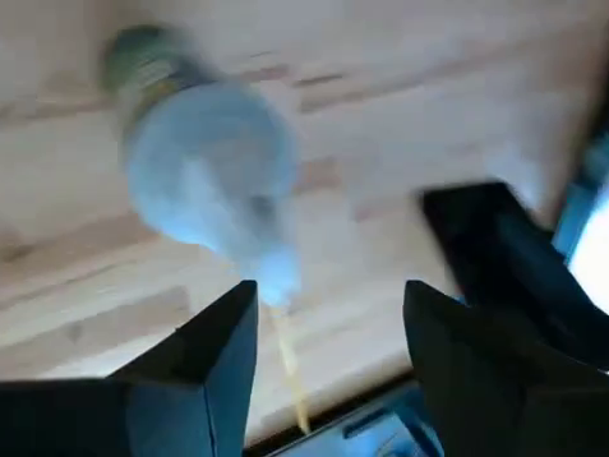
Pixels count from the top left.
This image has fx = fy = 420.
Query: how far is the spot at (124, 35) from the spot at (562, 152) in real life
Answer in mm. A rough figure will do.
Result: 528
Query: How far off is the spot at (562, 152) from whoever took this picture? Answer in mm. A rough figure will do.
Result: 536
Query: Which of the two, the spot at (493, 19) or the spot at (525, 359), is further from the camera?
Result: spot at (493, 19)
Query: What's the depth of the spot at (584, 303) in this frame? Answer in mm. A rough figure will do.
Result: 235
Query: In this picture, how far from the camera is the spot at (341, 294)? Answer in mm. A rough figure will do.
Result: 485
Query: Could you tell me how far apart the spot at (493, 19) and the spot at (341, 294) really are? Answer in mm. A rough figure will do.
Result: 317
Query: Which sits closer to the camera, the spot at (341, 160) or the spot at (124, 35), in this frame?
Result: spot at (124, 35)
